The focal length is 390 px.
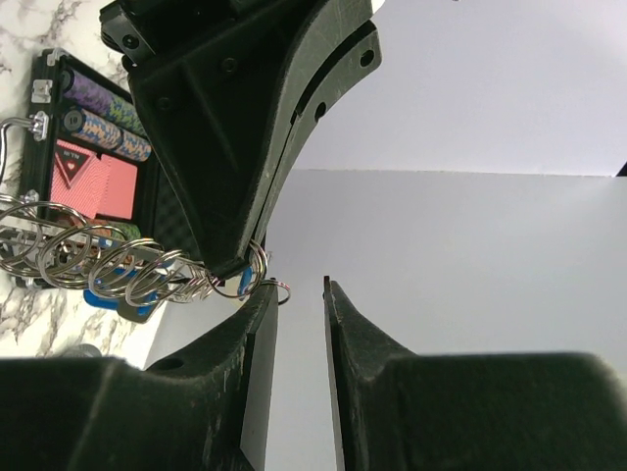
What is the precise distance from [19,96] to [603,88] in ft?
2.904

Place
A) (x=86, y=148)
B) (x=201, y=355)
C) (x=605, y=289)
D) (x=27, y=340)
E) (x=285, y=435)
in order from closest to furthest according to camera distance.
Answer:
1. (x=201, y=355)
2. (x=27, y=340)
3. (x=86, y=148)
4. (x=285, y=435)
5. (x=605, y=289)

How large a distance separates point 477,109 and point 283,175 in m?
0.702

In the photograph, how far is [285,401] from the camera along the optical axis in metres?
0.683

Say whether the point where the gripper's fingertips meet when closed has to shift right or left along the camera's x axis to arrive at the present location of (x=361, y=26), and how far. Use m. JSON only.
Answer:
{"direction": "right", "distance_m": 0.025}

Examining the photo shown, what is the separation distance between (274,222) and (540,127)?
58.2cm

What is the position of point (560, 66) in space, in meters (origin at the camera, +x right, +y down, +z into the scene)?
(0.410, -0.287, 0.637)

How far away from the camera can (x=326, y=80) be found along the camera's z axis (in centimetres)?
15.9

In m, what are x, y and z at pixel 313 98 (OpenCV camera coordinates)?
(-0.001, -0.057, 0.159)

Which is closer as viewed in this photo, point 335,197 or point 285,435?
point 285,435

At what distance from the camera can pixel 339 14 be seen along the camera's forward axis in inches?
5.61

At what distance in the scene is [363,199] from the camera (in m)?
0.891

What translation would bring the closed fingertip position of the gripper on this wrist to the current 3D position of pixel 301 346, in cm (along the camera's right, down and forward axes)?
(-2.2, 18.8, 58.4)

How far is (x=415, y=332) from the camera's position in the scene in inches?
28.27

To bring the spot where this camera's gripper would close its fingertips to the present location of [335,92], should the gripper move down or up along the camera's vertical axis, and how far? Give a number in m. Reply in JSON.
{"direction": "up", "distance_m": 0.083}

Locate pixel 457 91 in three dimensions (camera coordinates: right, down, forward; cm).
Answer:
(26.1, -26.9, 70.6)

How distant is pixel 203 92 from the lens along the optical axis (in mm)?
147

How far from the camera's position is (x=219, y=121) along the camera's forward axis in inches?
5.74

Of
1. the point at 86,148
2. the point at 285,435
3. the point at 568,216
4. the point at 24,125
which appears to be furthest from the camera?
the point at 568,216

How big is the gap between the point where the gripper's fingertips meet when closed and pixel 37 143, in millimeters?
471

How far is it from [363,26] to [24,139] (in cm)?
49.0

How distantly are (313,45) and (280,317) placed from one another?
0.672m

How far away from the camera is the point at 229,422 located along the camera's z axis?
0.069 meters

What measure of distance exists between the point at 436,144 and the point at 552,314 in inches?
15.88

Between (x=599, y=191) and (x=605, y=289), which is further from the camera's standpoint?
(x=599, y=191)

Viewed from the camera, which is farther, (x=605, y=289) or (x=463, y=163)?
(x=463, y=163)

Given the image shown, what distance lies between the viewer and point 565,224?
0.786 m
